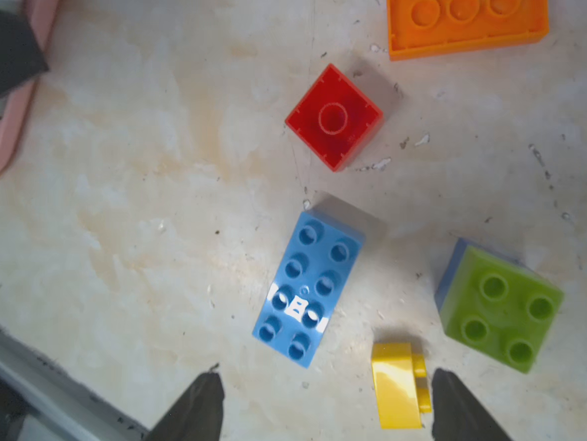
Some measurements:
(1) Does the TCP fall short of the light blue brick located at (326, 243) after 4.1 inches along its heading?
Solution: no
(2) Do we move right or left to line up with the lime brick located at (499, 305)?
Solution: right
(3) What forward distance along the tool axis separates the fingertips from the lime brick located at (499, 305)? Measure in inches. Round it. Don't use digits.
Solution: one inch
